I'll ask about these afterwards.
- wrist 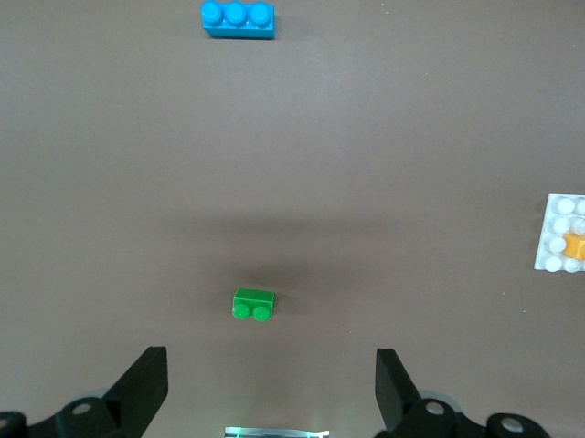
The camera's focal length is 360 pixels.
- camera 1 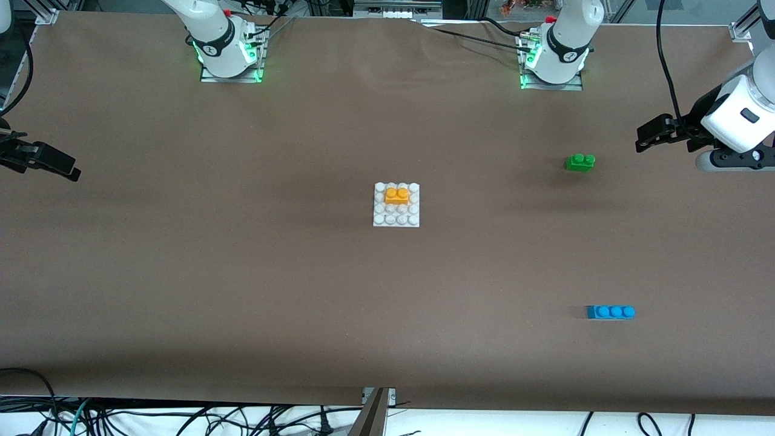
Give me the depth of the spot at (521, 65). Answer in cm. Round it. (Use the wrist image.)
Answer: Approximately 51 centimeters
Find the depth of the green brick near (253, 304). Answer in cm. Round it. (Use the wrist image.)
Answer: Approximately 56 centimeters
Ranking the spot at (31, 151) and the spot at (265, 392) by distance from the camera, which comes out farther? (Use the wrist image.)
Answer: The spot at (265, 392)
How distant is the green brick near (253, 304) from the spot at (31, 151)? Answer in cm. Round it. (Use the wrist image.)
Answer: Approximately 42 centimeters
